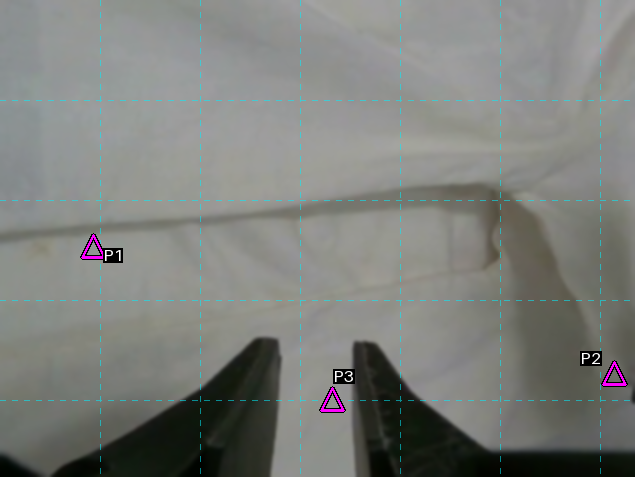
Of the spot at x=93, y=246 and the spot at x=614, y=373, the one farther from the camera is the spot at x=614, y=373.
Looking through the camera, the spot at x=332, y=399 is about 0.25 m away.
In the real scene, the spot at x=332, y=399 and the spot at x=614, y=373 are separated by 0.22 m, point to point.
